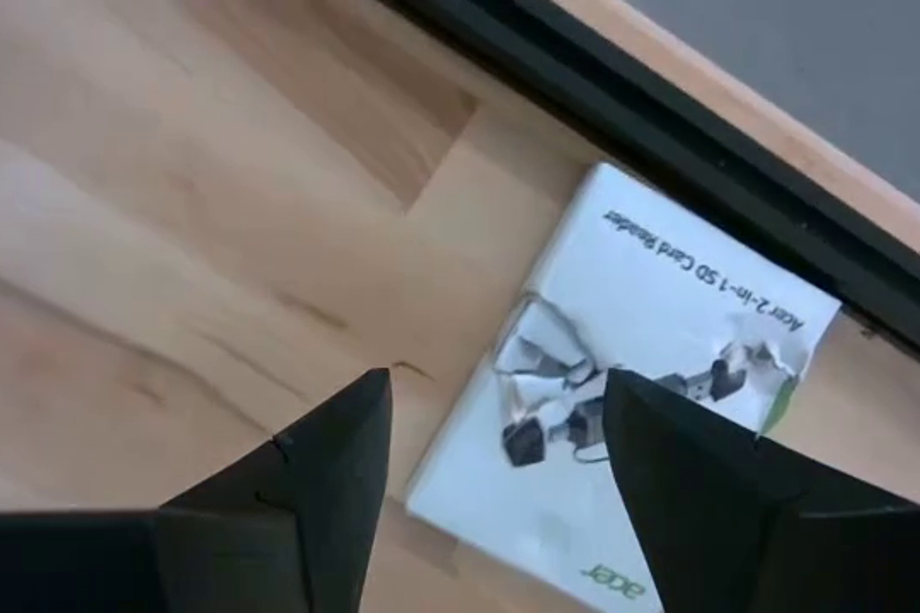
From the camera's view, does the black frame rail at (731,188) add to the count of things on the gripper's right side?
yes
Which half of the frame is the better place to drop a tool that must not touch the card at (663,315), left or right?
left
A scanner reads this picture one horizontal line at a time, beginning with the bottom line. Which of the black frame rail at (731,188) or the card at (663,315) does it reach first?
the card
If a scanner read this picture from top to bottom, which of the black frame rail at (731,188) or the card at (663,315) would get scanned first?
the black frame rail
